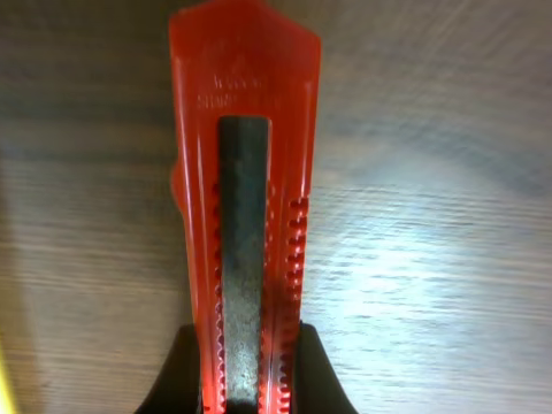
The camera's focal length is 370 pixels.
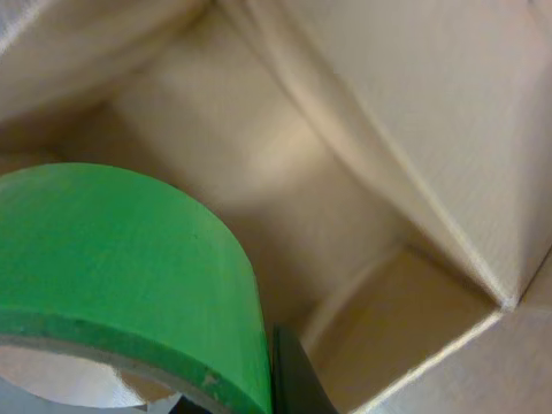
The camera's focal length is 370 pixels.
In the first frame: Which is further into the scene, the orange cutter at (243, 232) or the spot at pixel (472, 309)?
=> spot at pixel (472, 309)
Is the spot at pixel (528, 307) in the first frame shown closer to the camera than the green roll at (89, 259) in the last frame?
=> No.
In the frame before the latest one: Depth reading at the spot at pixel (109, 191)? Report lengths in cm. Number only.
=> 9.5
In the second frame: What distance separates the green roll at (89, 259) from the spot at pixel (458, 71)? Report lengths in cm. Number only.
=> 15.1
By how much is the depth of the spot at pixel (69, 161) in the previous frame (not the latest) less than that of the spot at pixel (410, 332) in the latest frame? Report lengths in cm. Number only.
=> 8.9
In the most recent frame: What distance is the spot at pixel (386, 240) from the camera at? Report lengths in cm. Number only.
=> 24.3
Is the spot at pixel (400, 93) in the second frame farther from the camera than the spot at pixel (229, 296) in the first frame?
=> Yes.
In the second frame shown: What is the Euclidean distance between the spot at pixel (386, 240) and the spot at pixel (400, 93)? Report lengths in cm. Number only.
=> 12.4
